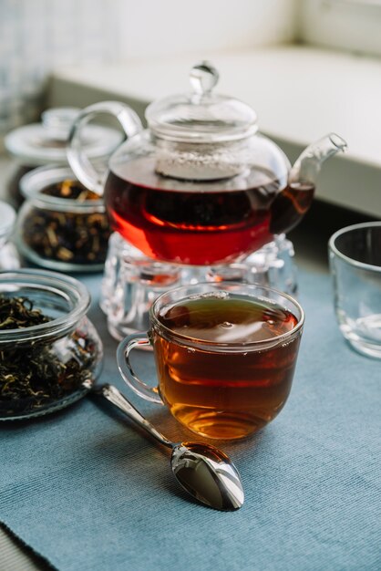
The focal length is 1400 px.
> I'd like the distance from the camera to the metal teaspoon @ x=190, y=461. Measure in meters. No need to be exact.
That's 0.81 meters.
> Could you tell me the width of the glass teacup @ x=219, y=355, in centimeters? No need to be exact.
11 centimeters
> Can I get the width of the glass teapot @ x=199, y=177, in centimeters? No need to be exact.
Approximately 17 centimeters.
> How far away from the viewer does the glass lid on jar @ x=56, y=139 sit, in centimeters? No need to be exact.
It's roughly 124 centimeters from the lens.
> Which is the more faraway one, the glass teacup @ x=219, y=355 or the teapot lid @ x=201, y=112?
The teapot lid sits farther back.
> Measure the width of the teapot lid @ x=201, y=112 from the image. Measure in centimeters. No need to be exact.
Something like 7 centimeters.
